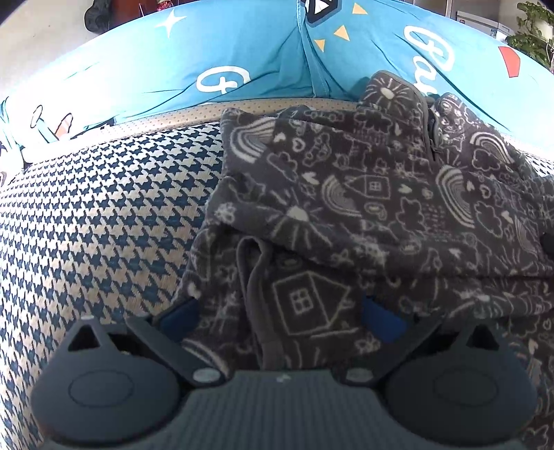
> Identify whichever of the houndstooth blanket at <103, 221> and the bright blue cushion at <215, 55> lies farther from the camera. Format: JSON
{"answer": "bright blue cushion"}
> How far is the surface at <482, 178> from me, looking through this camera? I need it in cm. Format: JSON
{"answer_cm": 19.0}
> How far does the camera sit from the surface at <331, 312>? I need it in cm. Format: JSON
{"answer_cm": 14.4}
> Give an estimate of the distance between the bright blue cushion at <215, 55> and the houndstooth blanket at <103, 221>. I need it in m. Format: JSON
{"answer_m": 0.251}
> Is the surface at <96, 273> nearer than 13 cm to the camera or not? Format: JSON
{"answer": false}
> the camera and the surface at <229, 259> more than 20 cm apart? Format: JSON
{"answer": false}
